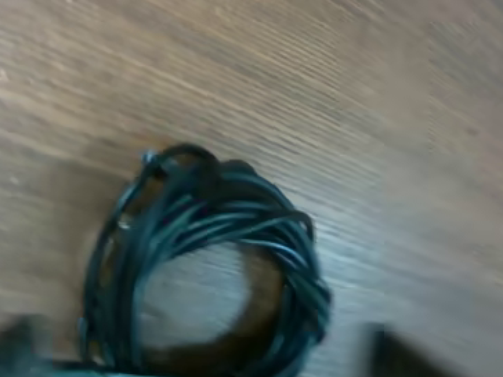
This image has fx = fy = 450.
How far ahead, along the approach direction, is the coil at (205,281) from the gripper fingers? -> 0.068 metres.
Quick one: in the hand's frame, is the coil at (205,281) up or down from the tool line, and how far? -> 0.038 metres down.
